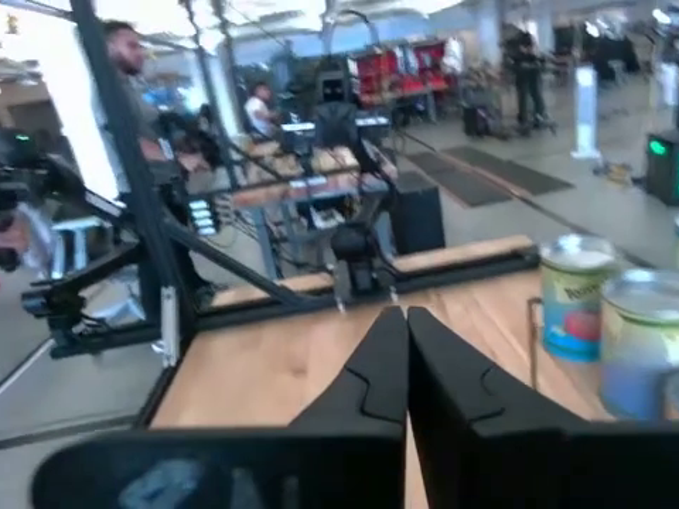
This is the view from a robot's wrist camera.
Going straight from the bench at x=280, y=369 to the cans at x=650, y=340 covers 0.57 m.
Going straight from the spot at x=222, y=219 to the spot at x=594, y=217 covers 2.61 m.
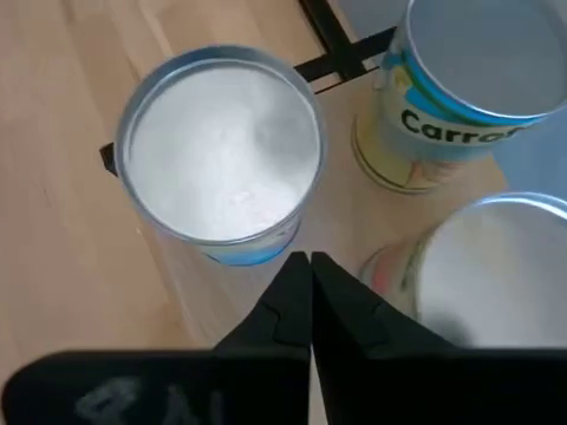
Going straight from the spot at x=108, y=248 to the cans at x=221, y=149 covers 0.28 m.
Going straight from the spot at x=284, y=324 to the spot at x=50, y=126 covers 0.41 m.
